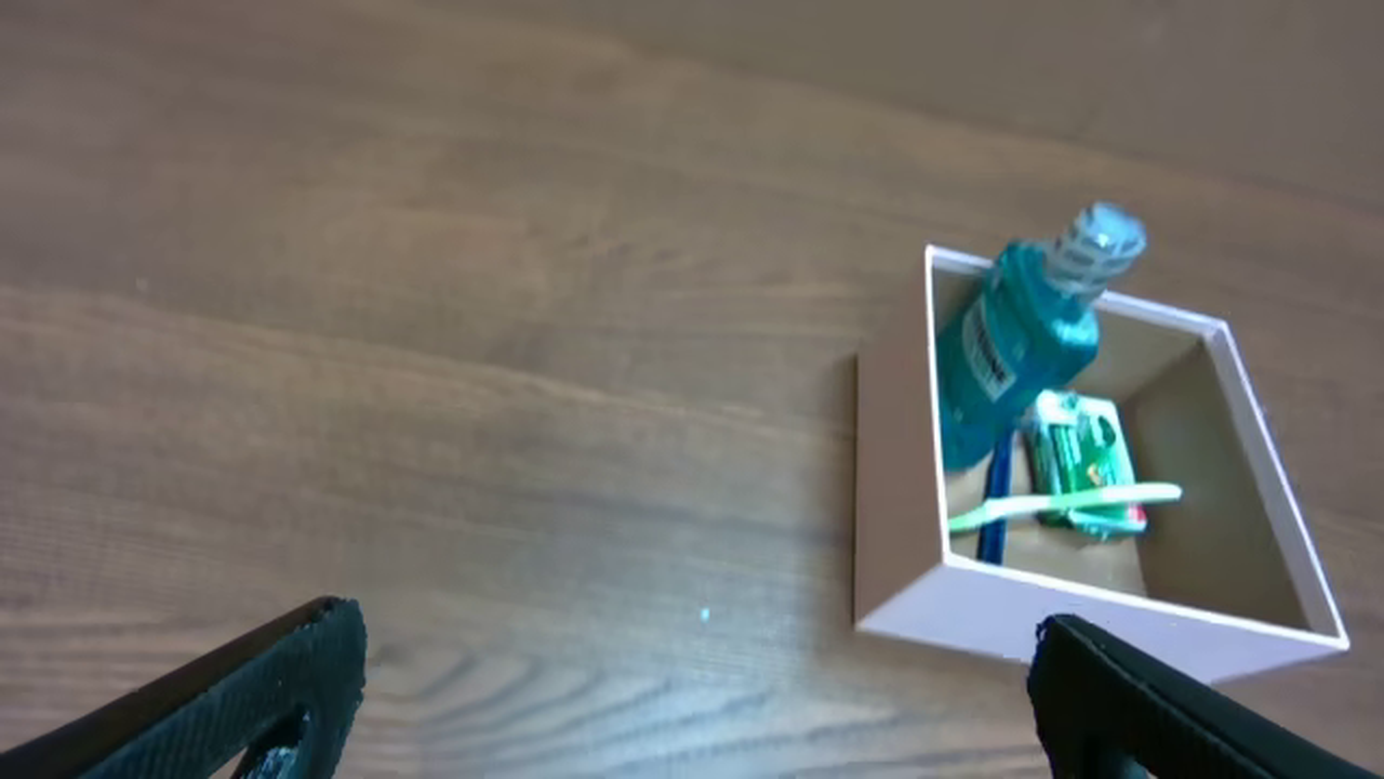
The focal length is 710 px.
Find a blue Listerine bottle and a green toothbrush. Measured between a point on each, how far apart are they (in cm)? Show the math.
Blue Listerine bottle: pixel (1021, 338), depth ≈ 34.1 cm
Green toothbrush: pixel (997, 509), depth ≈ 40.2 cm
Gap in the image plane ≈ 9.5 cm
Depth gap = 40.2 − 34.1 = 6.1 cm
Straight-line distance = √(gap in the image plane² + depth gap²) = √(9.5² + 6.1²) = 11.3 cm
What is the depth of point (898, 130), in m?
0.622
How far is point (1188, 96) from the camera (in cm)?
61.9
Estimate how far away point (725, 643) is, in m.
0.349
